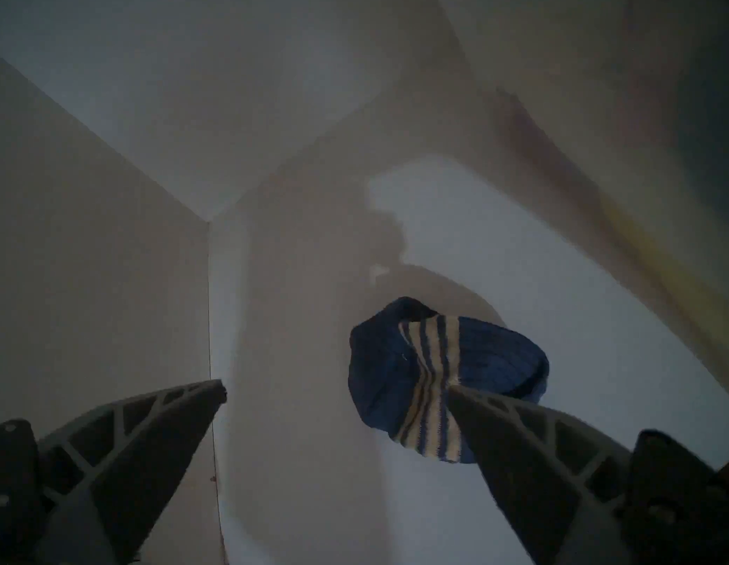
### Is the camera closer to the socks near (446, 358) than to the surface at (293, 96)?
yes

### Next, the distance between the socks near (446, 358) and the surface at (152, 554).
Measured point to point, the socks near (446, 358) and the surface at (152, 554) are 25.8cm apart.

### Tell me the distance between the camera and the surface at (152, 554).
The z-distance from the camera to the surface at (152, 554) is 20.2cm.

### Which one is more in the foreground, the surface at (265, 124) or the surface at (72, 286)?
Of the surface at (265, 124) and the surface at (72, 286), the lower depth value goes to the surface at (72, 286).

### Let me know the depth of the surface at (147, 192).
The z-distance from the camera to the surface at (147, 192) is 41.5cm.

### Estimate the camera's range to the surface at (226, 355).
The camera is separated from the surface at (226, 355) by 37.0cm.

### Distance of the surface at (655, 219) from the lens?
The camera is separated from the surface at (655, 219) by 17.6cm.

